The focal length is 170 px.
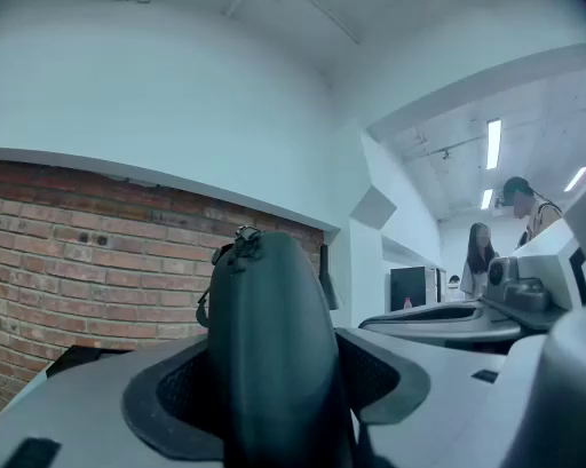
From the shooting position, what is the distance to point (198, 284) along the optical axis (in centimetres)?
57.9

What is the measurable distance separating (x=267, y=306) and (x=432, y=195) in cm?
399.0

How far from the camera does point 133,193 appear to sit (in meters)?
0.487

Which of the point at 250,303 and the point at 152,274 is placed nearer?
the point at 250,303

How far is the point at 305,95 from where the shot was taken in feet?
3.693

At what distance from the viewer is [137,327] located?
404mm

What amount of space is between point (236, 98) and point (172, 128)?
0.391 metres

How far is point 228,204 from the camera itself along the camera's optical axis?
0.727 meters

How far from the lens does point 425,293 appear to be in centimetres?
133.3

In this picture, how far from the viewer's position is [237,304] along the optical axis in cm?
7.7

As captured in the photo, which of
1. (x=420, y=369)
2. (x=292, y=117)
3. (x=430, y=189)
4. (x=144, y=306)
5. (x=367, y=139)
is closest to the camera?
(x=420, y=369)

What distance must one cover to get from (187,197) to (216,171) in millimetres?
168

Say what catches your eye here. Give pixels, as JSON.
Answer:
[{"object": "case", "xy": [274, 367]}]

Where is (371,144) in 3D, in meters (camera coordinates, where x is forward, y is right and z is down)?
(1.139, 0.569, -0.648)

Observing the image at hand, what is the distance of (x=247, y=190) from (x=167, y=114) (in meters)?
0.446

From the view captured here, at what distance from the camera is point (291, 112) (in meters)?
0.966

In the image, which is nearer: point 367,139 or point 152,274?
point 152,274

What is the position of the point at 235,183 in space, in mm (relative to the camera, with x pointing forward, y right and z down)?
(626, -217, -194)
